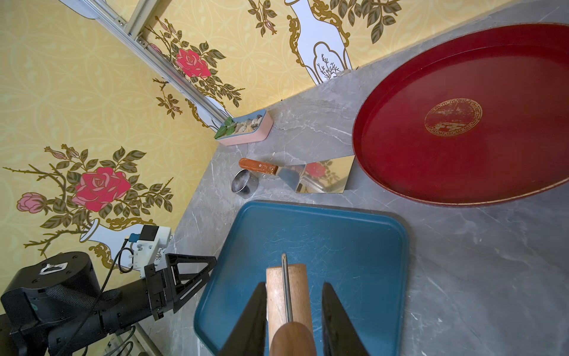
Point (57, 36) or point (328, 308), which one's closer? Point (328, 308)
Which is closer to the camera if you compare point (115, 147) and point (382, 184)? Point (382, 184)
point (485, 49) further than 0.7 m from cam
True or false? False
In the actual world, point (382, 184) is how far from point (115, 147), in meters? 0.759 m
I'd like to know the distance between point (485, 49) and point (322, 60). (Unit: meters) 0.352 m
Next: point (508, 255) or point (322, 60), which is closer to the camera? Point (508, 255)
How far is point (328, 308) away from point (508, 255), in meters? 0.255 m
